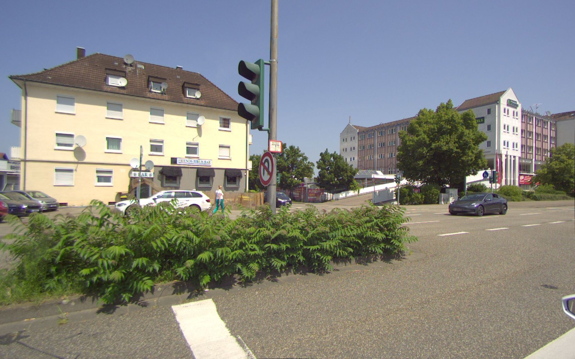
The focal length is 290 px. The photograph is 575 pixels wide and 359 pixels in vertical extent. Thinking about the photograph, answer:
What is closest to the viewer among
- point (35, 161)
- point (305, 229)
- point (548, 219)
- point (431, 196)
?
point (305, 229)

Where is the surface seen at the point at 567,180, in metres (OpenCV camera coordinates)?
(44.34, -0.19, 47.13)

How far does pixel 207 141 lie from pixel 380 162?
5686 centimetres

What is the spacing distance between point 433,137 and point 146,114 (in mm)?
28414

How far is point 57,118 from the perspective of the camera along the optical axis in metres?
23.7

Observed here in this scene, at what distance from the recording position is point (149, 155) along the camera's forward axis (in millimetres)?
26944

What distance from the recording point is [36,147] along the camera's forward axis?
23.0 m

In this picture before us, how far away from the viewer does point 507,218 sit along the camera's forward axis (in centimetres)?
1495

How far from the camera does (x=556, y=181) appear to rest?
160ft

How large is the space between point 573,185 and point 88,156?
68.8 meters

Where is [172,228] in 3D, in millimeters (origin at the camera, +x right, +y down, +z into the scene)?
(-1889, 725, 4736)

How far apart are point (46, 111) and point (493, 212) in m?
33.6

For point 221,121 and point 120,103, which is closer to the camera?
point 120,103

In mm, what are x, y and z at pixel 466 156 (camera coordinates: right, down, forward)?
(16985, -2357, 28351)

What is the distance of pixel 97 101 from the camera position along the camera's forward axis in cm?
2503

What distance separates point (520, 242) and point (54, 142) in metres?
30.0

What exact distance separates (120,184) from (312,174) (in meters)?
26.0

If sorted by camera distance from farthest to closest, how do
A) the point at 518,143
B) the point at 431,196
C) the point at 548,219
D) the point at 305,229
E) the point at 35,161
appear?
the point at 518,143 → the point at 431,196 → the point at 35,161 → the point at 548,219 → the point at 305,229

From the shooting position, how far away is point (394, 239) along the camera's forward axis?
5863 mm

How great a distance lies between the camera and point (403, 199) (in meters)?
31.3

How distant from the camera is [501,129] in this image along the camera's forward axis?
54.0 meters

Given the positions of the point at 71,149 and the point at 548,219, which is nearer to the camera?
the point at 548,219

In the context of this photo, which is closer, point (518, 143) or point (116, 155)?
point (116, 155)
